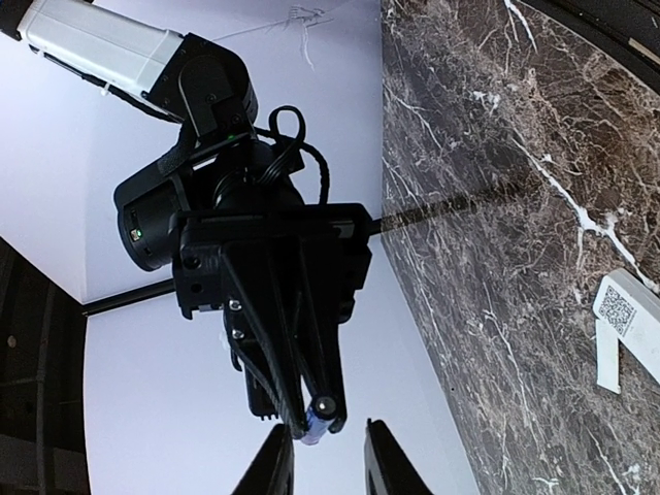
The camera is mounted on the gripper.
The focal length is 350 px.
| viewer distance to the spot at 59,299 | 222 centimetres |
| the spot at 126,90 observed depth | 22 centimetres |
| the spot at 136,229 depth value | 22 centimetres |
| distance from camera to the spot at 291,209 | 17 centimetres |
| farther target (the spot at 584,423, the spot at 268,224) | the spot at 584,423 |
